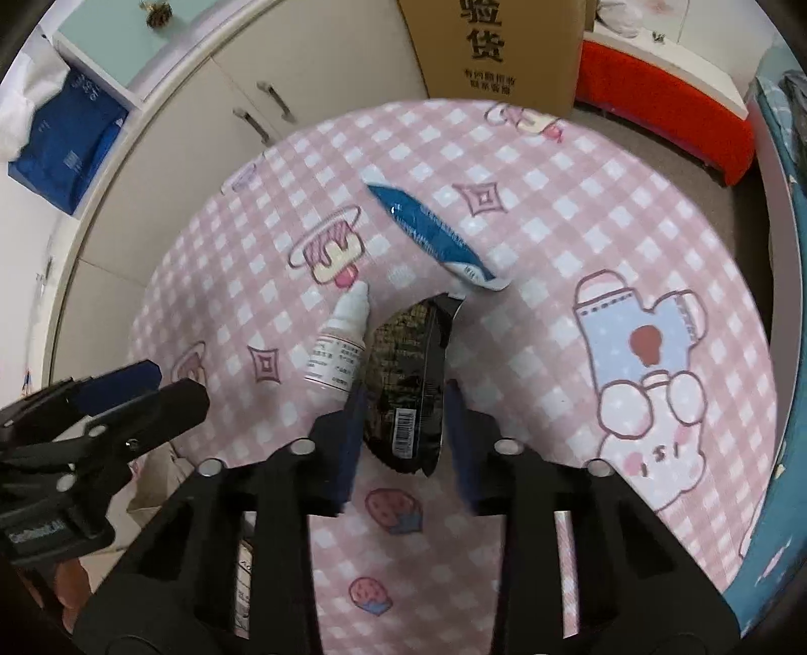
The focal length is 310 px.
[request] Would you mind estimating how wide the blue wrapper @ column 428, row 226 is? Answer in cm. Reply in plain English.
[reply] The breadth of the blue wrapper @ column 428, row 226 is about 1.8 cm.
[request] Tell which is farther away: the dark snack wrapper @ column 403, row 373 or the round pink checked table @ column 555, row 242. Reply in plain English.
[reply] Comparing how far the dark snack wrapper @ column 403, row 373 and the round pink checked table @ column 555, row 242 are from the camera, the farther is the round pink checked table.
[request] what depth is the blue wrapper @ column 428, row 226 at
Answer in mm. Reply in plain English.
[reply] The blue wrapper @ column 428, row 226 is at a depth of 152 mm.
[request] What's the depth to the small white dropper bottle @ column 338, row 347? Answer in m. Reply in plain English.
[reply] In camera coordinates, the small white dropper bottle @ column 338, row 347 has a depth of 0.136 m.
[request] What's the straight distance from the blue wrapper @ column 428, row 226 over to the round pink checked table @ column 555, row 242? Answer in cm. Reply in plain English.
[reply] The blue wrapper @ column 428, row 226 and the round pink checked table @ column 555, row 242 are 6.6 cm apart.
